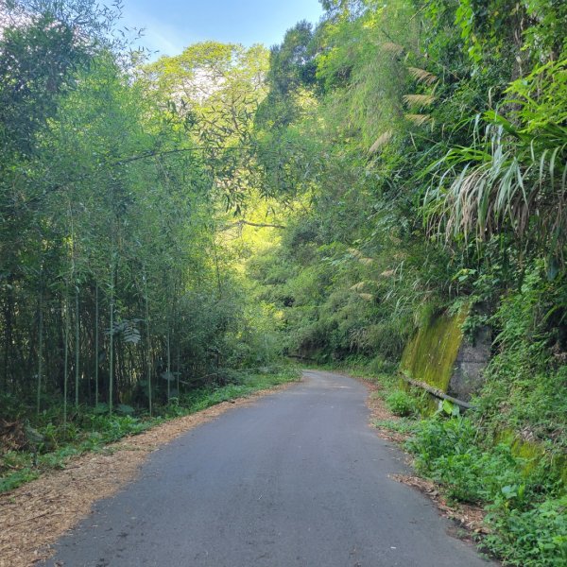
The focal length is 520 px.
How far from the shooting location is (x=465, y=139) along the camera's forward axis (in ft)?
31.1

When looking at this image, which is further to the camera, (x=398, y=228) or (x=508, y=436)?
(x=398, y=228)

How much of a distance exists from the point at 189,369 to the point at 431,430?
10.4 m

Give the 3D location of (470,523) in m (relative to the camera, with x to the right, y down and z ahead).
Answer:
(1.63, 2.09, 4.50)

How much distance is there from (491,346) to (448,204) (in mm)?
3949

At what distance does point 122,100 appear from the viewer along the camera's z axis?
886 cm

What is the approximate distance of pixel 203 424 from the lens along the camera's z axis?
9953 millimetres

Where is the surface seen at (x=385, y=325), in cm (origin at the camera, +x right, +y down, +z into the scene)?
(367, 152, 1864)

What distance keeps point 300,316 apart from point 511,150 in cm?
2496

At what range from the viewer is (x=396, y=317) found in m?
13.5

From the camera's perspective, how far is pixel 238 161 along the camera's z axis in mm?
6461

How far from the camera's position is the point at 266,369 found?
20.8 m

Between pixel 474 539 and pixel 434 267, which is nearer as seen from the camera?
pixel 474 539

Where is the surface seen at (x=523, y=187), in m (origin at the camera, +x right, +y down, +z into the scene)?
(1.80, -0.72, 3.88)

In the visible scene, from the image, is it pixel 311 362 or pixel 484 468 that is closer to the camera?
pixel 484 468

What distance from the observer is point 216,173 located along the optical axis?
640cm

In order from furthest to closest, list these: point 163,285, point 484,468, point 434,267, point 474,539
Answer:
point 163,285 → point 434,267 → point 484,468 → point 474,539

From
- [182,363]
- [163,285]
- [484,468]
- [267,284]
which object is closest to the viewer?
[484,468]

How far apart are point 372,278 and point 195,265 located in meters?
4.98

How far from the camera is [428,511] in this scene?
4812 mm

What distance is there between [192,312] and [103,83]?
25.5 feet

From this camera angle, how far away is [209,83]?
2466 centimetres

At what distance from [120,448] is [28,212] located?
384 cm
